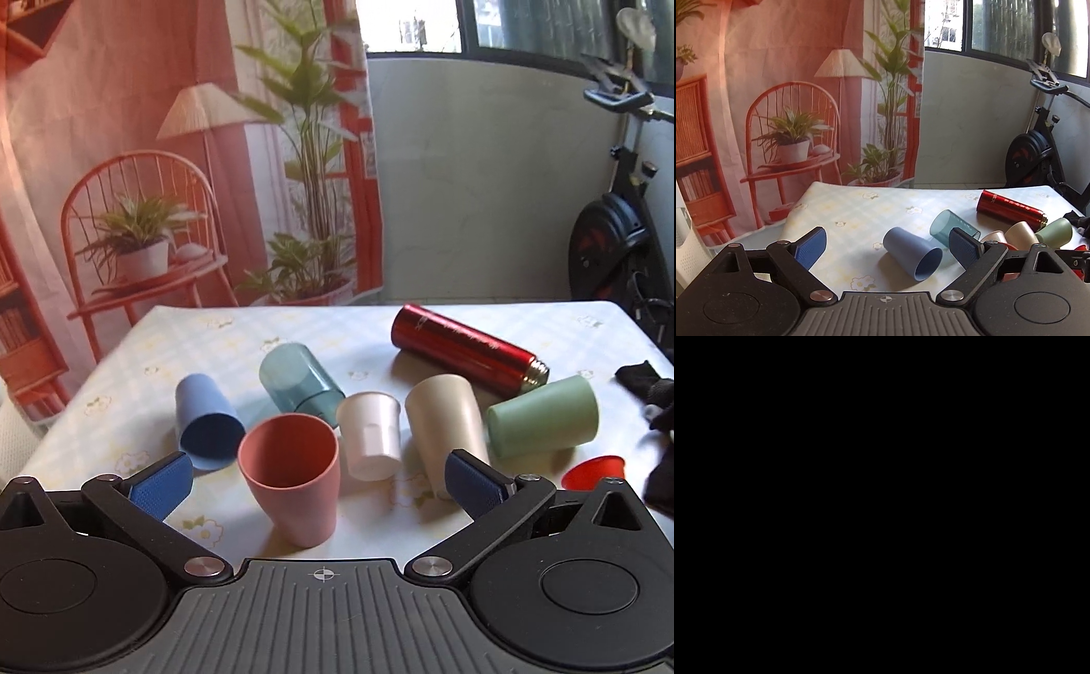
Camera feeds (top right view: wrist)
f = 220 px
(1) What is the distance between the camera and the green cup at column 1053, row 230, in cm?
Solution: 37.5
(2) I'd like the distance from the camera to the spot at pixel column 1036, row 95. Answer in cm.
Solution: 128.6
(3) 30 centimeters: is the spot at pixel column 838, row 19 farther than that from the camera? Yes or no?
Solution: Yes
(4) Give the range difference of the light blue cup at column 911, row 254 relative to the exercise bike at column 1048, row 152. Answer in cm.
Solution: -67.2
